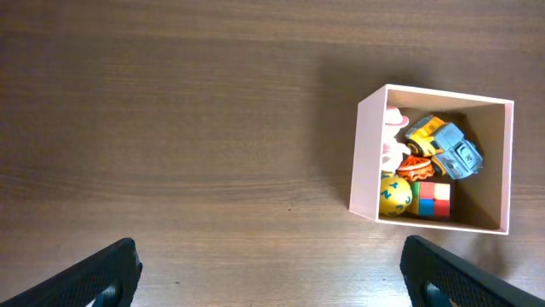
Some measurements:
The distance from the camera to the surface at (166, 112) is 461 mm.
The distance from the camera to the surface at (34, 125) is 447 mm.
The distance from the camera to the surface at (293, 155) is 468 mm.
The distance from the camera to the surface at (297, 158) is 468 mm.
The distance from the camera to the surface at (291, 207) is 460 mm.
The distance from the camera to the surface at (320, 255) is 457 mm.
